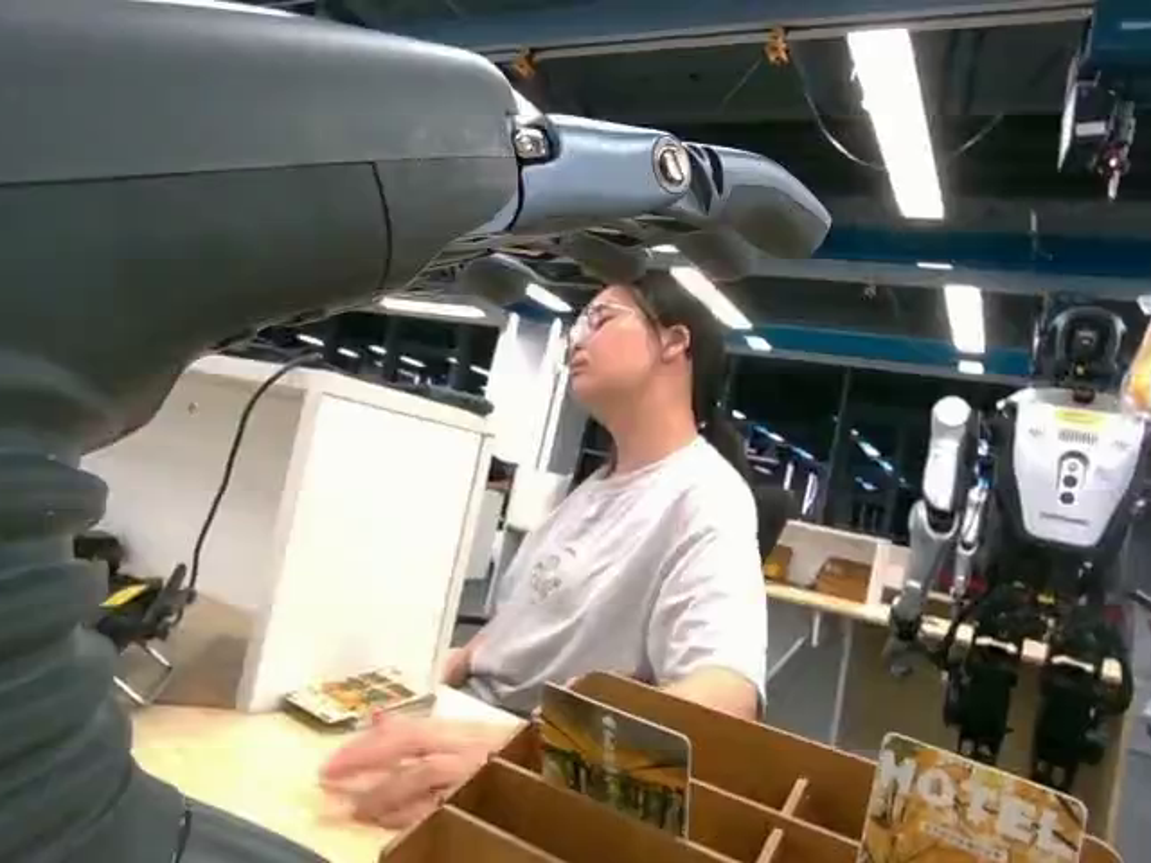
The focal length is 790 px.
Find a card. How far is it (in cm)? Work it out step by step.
Position in the image: (614, 756)
Edges: (538, 725), (687, 788)
Apparent size = sqrt((687 - 538)^2 + (788 - 725)^2) = 162 px
True size ≈ 5.4 cm
Depth = focal length * true size / apparent size = 790 * 5.4 / 162 = 26.3 cm
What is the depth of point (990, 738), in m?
2.016
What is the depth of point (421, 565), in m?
0.684
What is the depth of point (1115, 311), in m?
2.054
